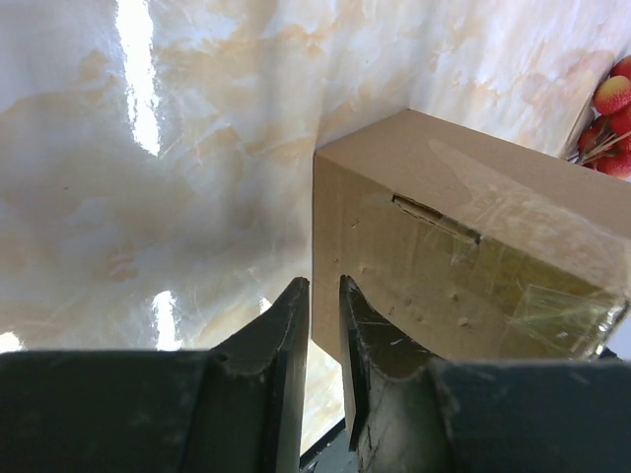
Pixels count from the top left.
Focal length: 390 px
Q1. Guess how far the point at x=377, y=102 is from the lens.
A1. about 153mm

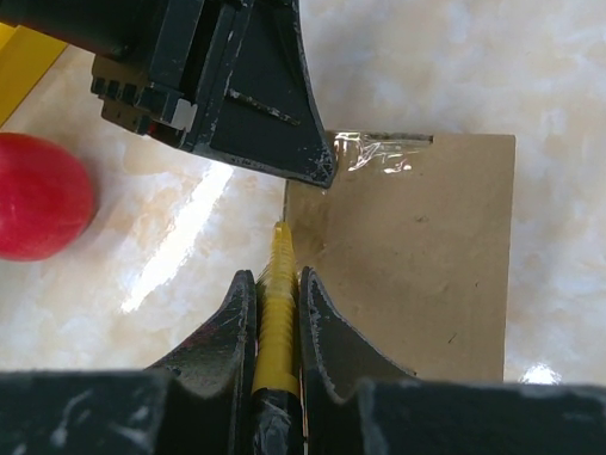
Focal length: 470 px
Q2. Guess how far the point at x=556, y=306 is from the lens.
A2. about 250mm

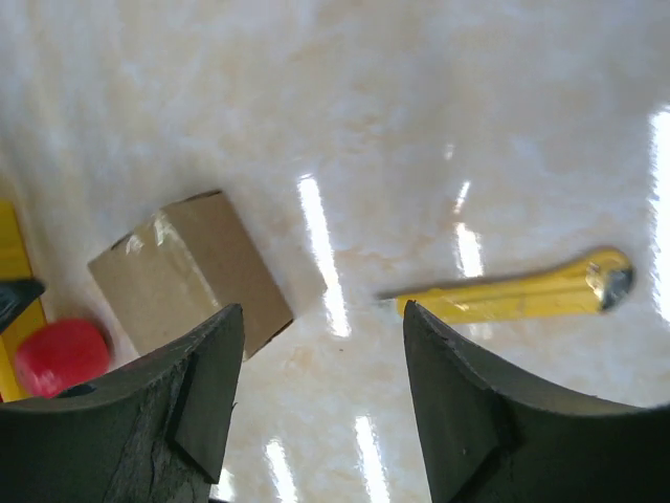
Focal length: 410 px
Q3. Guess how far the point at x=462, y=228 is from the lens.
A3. about 243mm

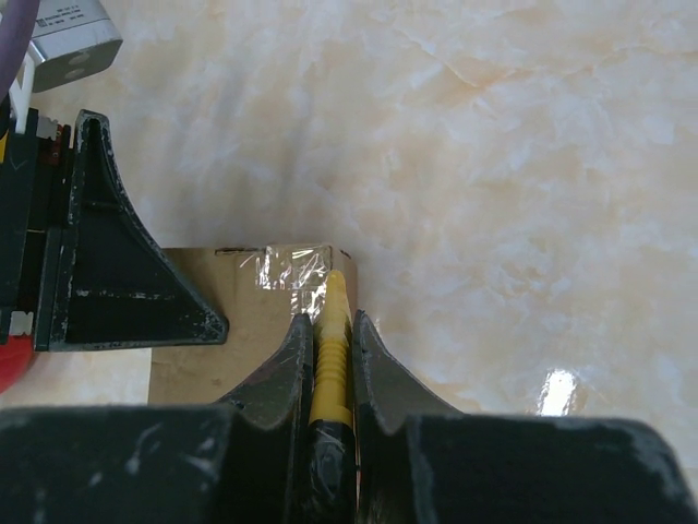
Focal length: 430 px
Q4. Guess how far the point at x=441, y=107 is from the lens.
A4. about 280mm

